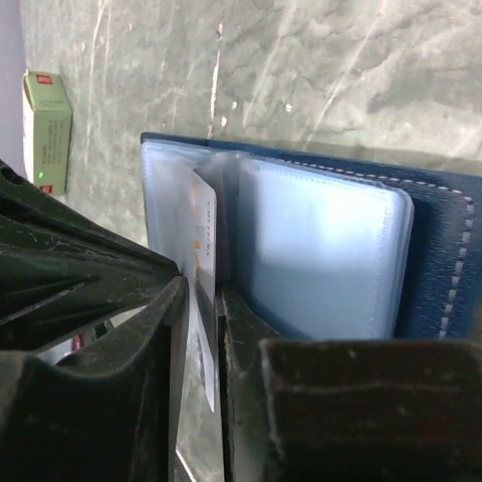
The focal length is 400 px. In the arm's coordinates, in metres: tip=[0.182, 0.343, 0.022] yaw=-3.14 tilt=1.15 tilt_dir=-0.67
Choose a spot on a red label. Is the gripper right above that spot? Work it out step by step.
Red label: pixel (43, 79)
Where the gripper would land: (209, 282)
Gap right in the picture ≈ -0.286 m
Gap up in the picture ≈ 0.097 m
Picture right, in the arm's axes = (cos(yaw), sin(yaw)) = (cos(-3.14), sin(-3.14)) = (-1.000, -0.002)
Picture up, in the arm's axes = (-sin(yaw), cos(yaw)) = (0.002, -1.000)
Move = gap right × picture right + gap up × picture up = -0.286 × (-1.000, -0.002) + 0.097 × (0.002, -1.000) = (0.286, -0.096) m
Target = tip + move = (0.182, 0.343) + (0.286, -0.096) = (0.468, 0.247) m
Length of the move = √(0.286² + (-0.096)²) = 0.302 m
Lined up (within 0.02 m)? 0.302 ≥ 0.02, so no
